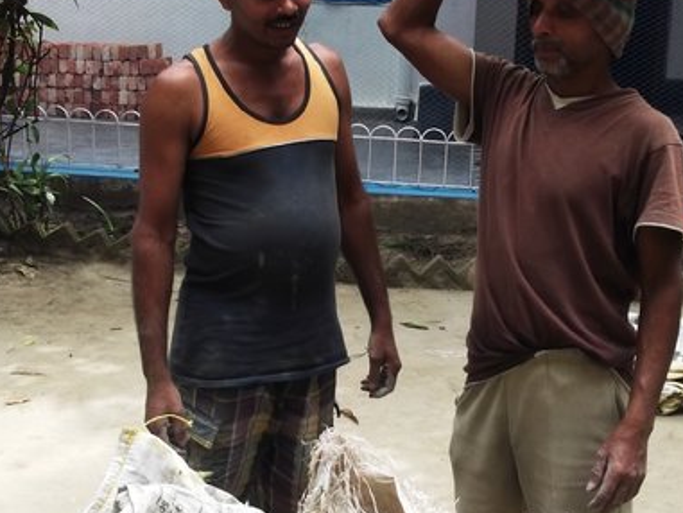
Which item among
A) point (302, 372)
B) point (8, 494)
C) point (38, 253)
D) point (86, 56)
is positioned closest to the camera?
point (302, 372)

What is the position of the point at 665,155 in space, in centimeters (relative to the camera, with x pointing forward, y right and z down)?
(211, 57, -18)

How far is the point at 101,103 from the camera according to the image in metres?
7.98

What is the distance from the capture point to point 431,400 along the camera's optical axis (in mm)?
4694

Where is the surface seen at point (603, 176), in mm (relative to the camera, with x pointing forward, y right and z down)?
(2145, 465, -142)

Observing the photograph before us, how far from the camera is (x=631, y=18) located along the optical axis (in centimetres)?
218

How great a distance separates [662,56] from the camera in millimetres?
8096

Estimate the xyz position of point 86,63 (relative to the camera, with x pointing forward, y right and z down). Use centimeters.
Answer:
(802, -167, -127)

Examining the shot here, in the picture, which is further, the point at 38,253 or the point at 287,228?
the point at 38,253

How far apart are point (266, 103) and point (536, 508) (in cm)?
95

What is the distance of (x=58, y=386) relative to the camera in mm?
4762

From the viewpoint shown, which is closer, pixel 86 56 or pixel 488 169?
pixel 488 169

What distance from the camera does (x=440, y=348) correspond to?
5361 millimetres

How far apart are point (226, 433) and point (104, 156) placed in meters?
4.85

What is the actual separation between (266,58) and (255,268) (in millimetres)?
420

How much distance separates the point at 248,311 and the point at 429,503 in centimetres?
87

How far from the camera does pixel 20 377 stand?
4.85 meters

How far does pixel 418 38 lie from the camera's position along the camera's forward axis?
2.43 metres

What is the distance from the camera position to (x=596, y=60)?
2.20 m

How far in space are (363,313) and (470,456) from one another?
348cm

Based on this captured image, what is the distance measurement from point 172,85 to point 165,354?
518 mm

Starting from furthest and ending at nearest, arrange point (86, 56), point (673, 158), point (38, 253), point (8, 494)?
point (86, 56) → point (38, 253) → point (8, 494) → point (673, 158)

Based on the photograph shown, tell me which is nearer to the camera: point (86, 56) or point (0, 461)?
point (0, 461)
